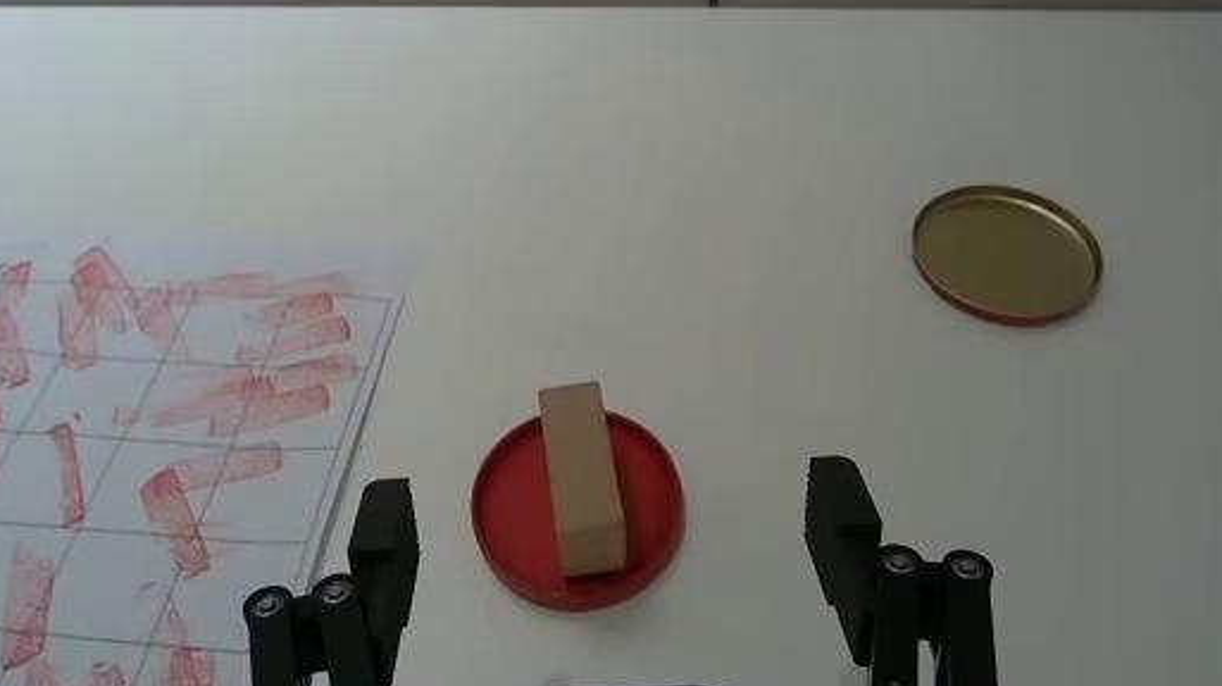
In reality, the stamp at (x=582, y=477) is 0.017 metres wide.
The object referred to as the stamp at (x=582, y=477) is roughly 0.054 metres long.
